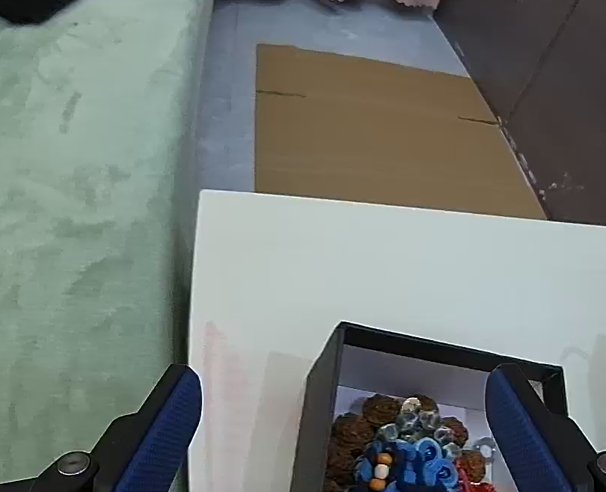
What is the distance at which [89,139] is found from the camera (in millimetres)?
276

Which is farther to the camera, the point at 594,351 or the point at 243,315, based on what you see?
the point at 594,351

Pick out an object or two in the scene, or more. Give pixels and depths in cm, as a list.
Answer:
- green bed (0, 213): 22.6 cm
- black jewelry box (322, 445): 14.1 cm

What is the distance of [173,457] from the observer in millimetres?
91

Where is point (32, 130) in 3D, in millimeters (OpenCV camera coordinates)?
(-187, -78, 270)

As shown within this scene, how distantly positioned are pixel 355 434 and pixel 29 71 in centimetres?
35.2

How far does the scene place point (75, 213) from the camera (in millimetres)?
238

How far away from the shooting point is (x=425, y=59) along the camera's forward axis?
132.5cm

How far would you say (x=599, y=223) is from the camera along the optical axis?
0.816 m

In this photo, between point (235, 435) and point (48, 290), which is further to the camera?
point (48, 290)

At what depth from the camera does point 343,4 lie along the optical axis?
4.712 feet

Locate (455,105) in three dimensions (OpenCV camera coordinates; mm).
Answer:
(419, -394, 1190)

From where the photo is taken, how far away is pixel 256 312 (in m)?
0.225

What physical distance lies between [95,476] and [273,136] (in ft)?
3.086

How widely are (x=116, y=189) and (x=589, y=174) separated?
0.938 m

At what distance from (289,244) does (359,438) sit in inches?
4.53

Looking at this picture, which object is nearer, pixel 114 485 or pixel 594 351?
pixel 114 485

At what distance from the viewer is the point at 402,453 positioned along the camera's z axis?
158mm
